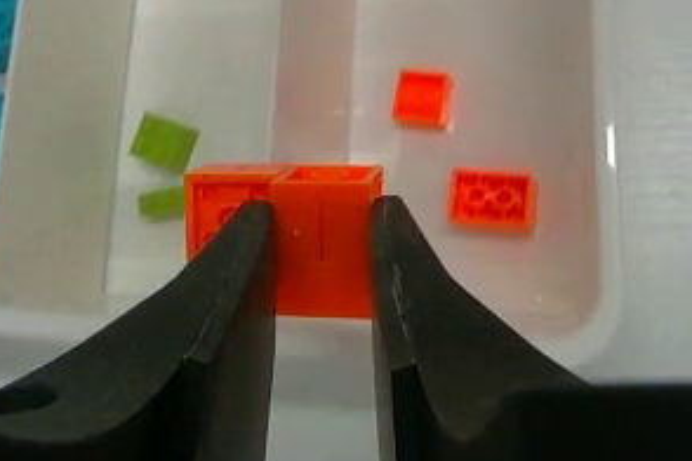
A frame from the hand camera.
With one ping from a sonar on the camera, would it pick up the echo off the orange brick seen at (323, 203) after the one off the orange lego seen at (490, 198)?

no

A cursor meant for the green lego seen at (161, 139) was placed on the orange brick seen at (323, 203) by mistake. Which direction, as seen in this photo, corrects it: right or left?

left

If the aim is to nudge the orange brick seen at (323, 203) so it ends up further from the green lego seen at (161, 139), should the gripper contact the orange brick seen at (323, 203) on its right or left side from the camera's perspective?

left

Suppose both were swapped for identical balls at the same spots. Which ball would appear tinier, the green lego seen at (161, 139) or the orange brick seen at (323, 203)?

the green lego

